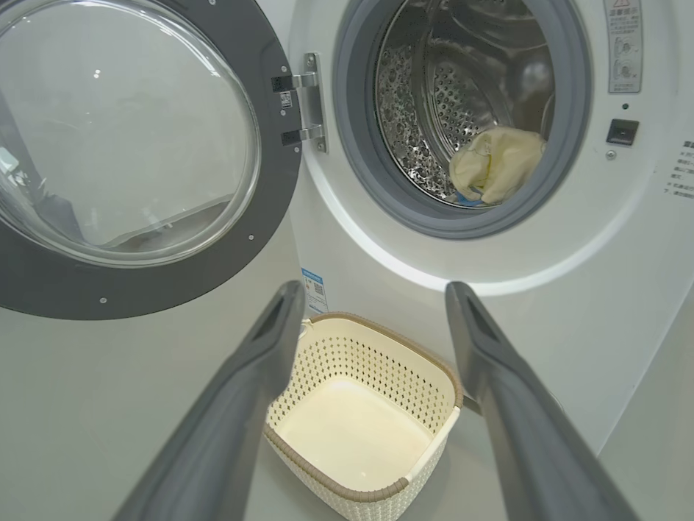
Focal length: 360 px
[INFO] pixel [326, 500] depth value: 46.9 centimetres
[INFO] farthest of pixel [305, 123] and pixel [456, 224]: pixel [305, 123]
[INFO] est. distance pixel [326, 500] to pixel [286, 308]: 49.0 centimetres
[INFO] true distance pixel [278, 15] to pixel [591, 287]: 51.0 centimetres
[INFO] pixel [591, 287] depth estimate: 36.4 centimetres
